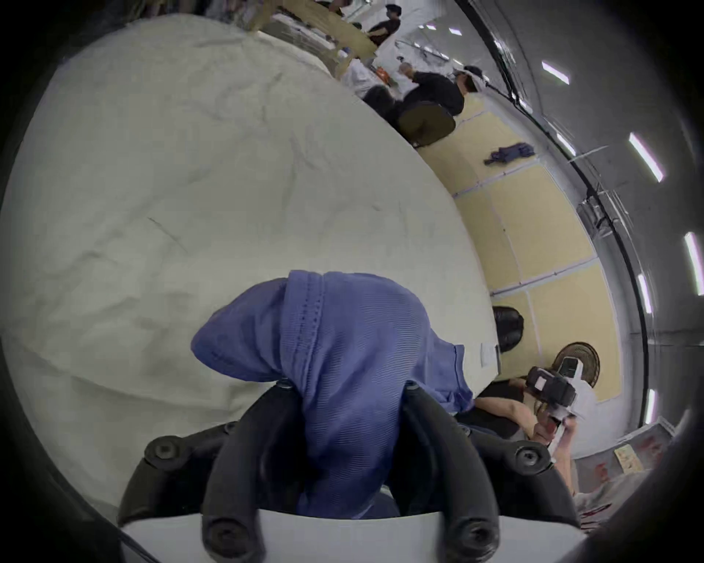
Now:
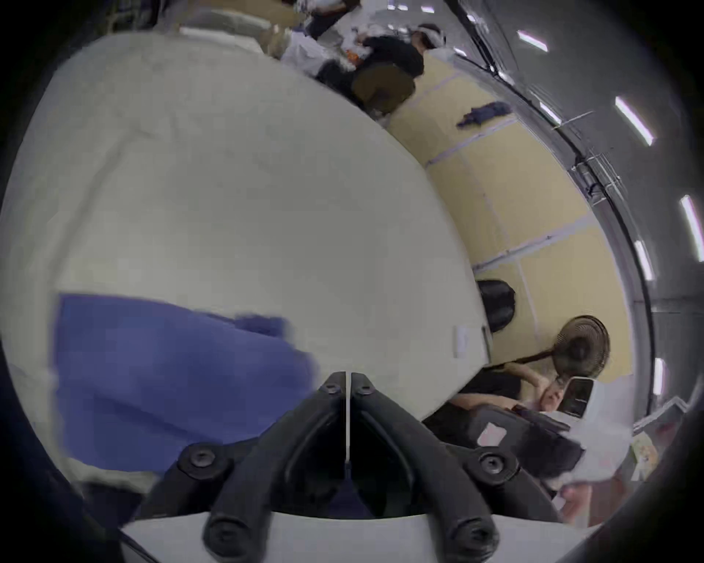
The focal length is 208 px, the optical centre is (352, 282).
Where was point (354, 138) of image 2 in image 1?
[420, 183]
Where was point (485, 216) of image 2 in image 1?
[502, 249]
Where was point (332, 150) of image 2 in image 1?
[414, 198]
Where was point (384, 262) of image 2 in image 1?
[449, 293]
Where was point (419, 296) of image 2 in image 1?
[465, 318]
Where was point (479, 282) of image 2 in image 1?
[493, 307]
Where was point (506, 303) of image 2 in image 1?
[515, 328]
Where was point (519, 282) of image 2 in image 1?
[526, 310]
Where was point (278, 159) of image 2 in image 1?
[395, 210]
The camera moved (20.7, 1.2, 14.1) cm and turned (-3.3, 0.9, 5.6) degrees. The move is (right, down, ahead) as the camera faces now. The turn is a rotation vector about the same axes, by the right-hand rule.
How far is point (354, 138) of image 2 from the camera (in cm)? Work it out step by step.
In image 1: (420, 183)
Lens distortion: too large to triangulate
Estimated depth ≈ 56.9 cm
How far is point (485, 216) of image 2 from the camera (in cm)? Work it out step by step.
In image 1: (502, 249)
Lens distortion: too large to triangulate
Estimated depth ≈ 124.1 cm
